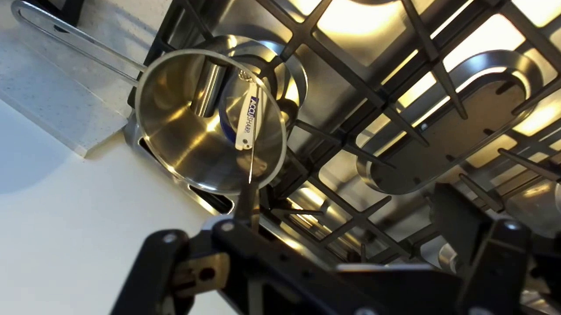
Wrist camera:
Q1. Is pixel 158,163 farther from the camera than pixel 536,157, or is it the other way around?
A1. pixel 158,163

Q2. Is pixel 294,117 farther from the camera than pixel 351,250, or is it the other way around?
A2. pixel 351,250

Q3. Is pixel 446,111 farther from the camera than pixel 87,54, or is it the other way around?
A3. pixel 87,54

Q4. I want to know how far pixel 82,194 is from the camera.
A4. 0.454 m

